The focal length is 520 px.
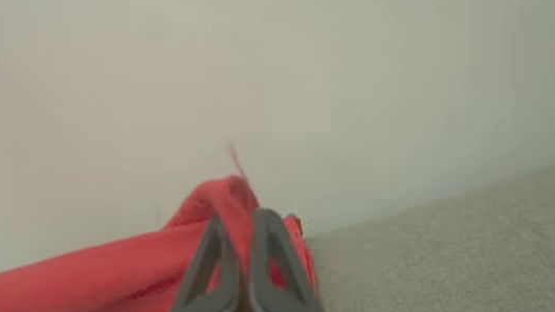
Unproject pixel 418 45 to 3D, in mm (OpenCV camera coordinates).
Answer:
(124, -95, 460)

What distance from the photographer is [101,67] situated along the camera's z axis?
18.53 inches

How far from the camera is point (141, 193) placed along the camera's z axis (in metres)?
0.512

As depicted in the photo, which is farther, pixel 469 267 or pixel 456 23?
pixel 456 23

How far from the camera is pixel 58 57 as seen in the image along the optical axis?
1.535 feet

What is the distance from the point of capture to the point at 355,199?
0.509 metres

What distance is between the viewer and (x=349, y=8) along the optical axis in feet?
1.481

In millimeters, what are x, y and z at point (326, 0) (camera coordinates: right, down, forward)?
(42, -131, 450)

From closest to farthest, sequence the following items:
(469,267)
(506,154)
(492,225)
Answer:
(469,267), (492,225), (506,154)

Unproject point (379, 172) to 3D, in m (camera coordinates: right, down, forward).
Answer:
(0.100, 0.016, 0.499)

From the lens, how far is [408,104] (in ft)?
1.567

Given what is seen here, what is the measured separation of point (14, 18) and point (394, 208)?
0.394m

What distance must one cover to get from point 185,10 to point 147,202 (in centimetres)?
19.0

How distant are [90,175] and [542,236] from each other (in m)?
0.404

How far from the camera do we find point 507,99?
47.4 centimetres

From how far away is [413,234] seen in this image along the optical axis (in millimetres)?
317

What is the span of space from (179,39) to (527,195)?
0.308 meters

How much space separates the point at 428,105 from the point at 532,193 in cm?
17.3

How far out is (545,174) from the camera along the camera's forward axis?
0.352 metres

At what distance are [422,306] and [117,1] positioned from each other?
35.9 centimetres

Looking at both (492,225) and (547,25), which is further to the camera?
(547,25)

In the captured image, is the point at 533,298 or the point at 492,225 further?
the point at 492,225

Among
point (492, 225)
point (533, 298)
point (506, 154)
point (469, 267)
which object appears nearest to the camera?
point (533, 298)
